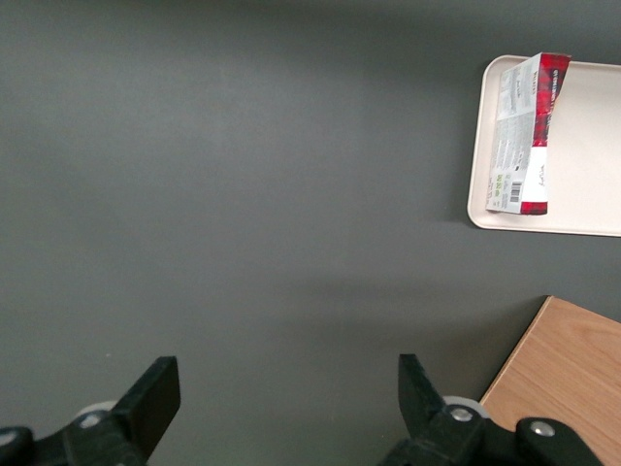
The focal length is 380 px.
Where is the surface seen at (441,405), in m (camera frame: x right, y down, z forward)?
(0.038, 0.050, 0.112)

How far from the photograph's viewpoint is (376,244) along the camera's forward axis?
61.2cm

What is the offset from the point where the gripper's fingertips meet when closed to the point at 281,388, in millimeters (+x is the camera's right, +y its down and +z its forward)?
(-42, 205, 479)

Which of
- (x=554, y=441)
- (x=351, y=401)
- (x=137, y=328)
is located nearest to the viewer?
(x=554, y=441)

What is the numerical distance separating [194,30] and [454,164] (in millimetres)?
443

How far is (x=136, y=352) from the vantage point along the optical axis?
0.619m

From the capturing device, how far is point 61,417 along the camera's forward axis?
630mm

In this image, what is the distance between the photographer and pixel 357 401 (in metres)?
0.654

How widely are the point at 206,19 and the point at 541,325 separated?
71.2 centimetres

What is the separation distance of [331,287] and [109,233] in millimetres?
362

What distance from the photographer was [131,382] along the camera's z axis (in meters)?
0.626

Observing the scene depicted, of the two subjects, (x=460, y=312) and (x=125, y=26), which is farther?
(x=460, y=312)

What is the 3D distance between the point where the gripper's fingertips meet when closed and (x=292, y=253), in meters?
0.444

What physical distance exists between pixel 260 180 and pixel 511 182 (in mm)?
372

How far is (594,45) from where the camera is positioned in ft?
1.907

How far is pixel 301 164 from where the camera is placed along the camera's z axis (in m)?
0.585

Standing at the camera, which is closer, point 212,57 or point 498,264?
point 212,57

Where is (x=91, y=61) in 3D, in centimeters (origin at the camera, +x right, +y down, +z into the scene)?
(-32.4, -25.7, 54.5)

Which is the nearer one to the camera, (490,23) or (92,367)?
(490,23)

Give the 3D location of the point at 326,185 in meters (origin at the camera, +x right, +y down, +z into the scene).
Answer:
(0.021, -0.082, 0.592)

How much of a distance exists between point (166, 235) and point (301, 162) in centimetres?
24.1

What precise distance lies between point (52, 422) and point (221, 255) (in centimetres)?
40.8

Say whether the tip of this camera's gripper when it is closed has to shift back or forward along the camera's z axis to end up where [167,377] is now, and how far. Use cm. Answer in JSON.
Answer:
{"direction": "back", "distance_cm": 2.6}

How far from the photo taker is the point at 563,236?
62.7 centimetres

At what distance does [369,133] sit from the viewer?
0.583m

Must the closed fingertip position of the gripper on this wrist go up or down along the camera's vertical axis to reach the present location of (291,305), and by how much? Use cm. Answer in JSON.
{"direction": "down", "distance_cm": 5.8}

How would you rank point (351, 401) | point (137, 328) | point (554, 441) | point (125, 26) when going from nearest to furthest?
point (554, 441), point (125, 26), point (137, 328), point (351, 401)
